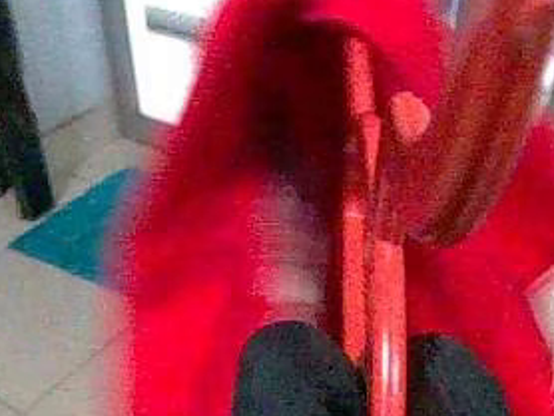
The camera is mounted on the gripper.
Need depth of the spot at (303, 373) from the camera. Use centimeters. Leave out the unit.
7.8
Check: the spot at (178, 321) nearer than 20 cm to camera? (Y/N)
Y
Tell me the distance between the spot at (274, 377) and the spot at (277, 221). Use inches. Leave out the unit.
3.0
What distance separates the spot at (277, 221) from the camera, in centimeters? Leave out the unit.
15.3
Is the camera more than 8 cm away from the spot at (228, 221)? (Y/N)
Y
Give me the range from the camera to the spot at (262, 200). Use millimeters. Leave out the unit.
155
